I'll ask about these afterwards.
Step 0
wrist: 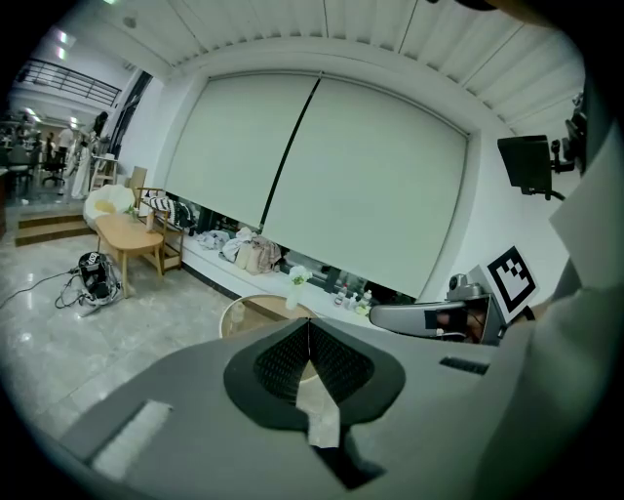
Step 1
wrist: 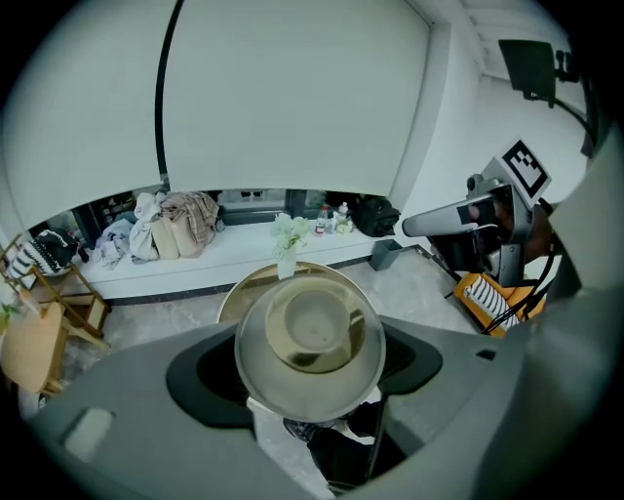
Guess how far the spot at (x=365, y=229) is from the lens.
~122.1 centimetres

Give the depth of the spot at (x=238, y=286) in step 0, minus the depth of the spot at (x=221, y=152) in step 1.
69.1 centimetres

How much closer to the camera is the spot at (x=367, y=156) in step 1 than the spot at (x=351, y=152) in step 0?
21.0 centimetres

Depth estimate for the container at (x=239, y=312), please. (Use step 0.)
~65.2 centimetres

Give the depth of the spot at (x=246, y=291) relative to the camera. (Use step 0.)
~131.8 centimetres

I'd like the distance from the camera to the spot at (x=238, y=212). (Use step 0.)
~141.3 centimetres

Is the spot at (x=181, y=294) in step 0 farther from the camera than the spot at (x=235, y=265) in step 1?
yes

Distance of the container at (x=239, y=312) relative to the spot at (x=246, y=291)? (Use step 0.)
~72.6 centimetres

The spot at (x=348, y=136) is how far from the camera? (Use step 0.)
~118.2 centimetres

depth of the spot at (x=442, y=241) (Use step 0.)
~119.0 centimetres

